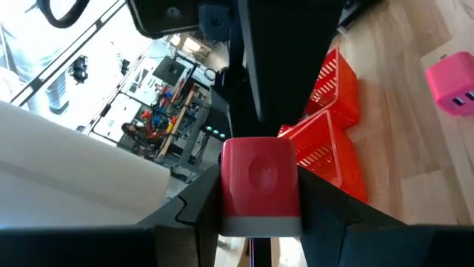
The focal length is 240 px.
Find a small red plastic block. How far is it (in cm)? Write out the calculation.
Location: (258, 185)
Endpoints: (259, 137), (261, 237)
Size in the image = sqrt((261 - 259)**2 + (237 - 137)**2) = 100 px
True size ~ 3.5 cm
Depth = focal length * true size / size in the image = 240 * 3.5 / 100 = 8.4 cm
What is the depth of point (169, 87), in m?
3.397
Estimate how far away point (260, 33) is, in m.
0.069
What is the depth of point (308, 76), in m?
0.071
